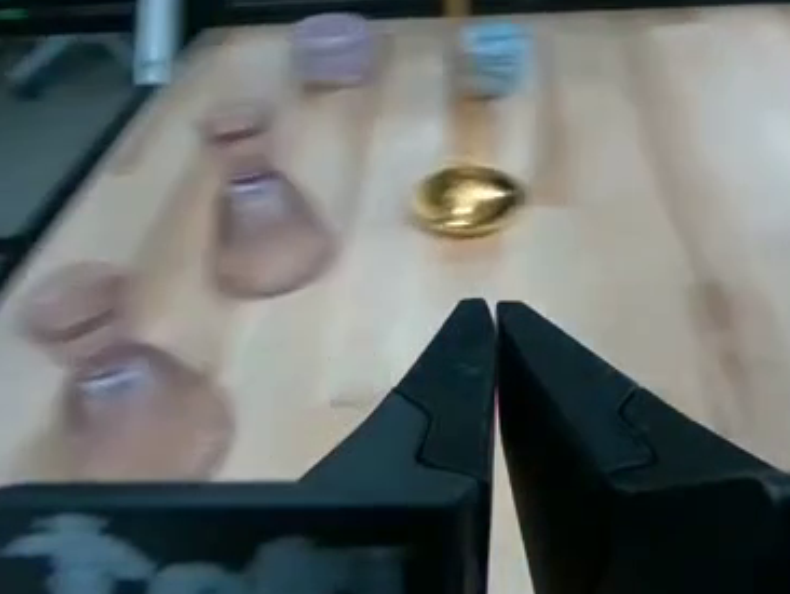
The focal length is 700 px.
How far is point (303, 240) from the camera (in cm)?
37.6
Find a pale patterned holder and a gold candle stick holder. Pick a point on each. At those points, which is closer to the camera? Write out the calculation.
Pale patterned holder: at (335, 39), depth ≈ 52.0 cm
Gold candle stick holder: at (469, 197), depth ≈ 40.8 cm
Comparison: 40.8 < 52.0
Closer: gold candle stick holder
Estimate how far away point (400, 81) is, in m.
0.55
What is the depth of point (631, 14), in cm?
61.1
